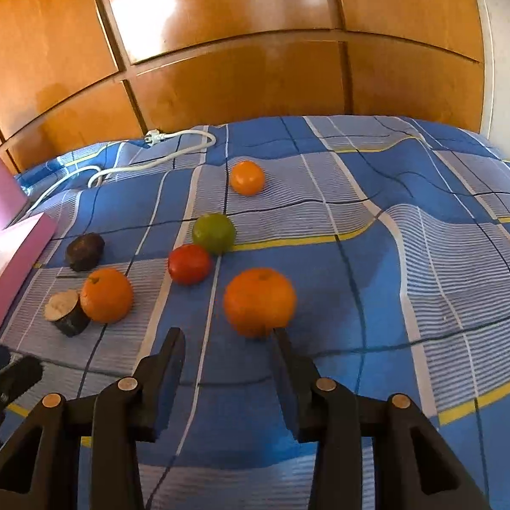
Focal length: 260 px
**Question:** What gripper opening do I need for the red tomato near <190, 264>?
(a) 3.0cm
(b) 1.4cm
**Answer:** a

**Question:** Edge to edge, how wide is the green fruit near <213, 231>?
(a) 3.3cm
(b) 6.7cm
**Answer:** a

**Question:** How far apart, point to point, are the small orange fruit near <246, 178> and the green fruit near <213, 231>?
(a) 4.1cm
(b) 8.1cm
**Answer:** b

